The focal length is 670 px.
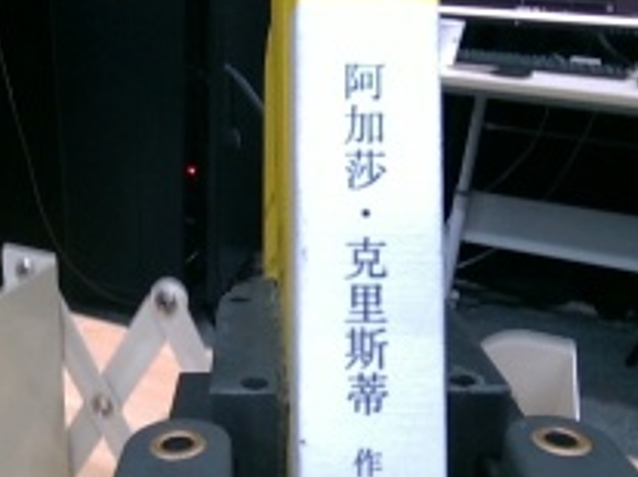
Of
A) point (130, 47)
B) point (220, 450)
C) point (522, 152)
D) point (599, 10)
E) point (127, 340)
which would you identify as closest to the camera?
point (220, 450)

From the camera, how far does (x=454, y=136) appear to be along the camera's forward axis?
5.981 ft

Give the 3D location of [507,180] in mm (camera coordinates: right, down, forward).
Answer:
(506, -156, 1876)

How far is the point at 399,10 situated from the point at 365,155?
1.6 cm

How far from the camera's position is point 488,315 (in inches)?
80.51

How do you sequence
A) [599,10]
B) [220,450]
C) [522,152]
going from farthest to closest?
[522,152], [599,10], [220,450]

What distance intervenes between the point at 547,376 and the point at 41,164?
1.670 m

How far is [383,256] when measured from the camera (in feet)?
0.243

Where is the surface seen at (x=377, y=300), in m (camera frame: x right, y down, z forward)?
(0.006, 0.007, 0.074)

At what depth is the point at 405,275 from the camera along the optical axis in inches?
2.93

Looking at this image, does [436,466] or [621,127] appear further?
[621,127]

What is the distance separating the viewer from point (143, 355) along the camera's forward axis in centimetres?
24.4

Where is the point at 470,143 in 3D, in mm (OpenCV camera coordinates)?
(391, -247, 1810)

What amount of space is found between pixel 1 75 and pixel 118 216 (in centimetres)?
42.7

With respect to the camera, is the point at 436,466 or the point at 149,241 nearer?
the point at 436,466

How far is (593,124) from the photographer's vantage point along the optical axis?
5.824ft

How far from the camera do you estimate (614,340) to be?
1.972 m

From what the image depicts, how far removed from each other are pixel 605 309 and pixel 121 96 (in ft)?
5.091

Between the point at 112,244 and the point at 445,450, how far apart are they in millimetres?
1719

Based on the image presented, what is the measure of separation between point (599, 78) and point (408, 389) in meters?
1.590

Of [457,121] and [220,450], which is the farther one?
[457,121]

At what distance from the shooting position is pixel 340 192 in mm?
74

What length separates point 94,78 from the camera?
5.175 feet
